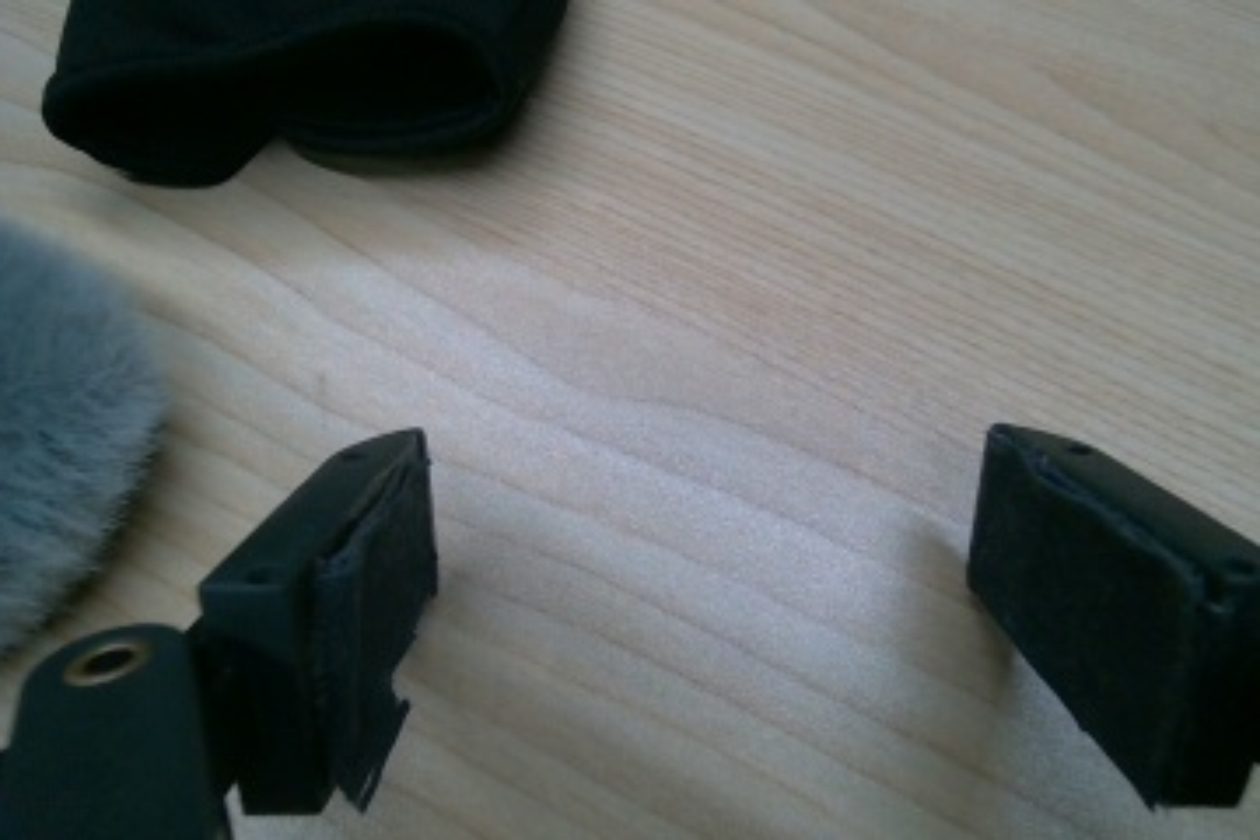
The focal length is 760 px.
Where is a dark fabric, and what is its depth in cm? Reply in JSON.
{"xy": [190, 78], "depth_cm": 12.6}
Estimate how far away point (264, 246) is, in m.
0.135
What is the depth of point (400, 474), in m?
0.076
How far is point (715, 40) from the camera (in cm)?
16.4
